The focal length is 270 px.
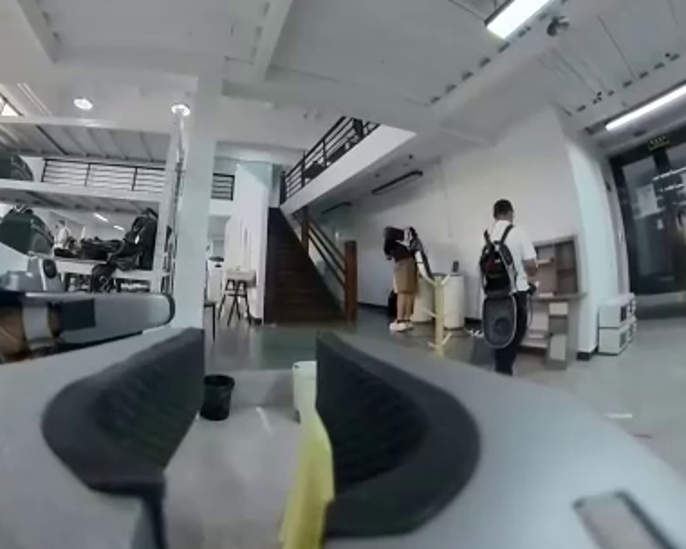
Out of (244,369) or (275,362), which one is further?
(275,362)

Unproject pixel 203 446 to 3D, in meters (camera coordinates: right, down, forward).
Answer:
(-0.781, 1.144, 1.529)

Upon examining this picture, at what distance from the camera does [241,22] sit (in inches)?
56.80

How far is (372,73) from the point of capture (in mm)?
2314

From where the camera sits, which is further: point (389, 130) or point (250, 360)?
point (389, 130)

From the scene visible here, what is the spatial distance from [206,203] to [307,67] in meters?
1.674

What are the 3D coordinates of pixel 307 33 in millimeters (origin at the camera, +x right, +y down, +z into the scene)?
(-163, -1949, 1685)

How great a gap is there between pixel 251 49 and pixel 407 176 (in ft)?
10.719

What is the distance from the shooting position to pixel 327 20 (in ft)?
5.186

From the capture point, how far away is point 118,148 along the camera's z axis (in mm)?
1371

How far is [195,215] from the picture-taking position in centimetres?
175.7

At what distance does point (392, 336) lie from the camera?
3764mm

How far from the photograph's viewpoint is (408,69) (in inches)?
90.53

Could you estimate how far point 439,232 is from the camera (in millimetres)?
4829

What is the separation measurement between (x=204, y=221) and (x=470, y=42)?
9.267 ft

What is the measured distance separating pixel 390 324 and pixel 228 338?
8.315 feet

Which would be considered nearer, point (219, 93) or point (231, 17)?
point (231, 17)
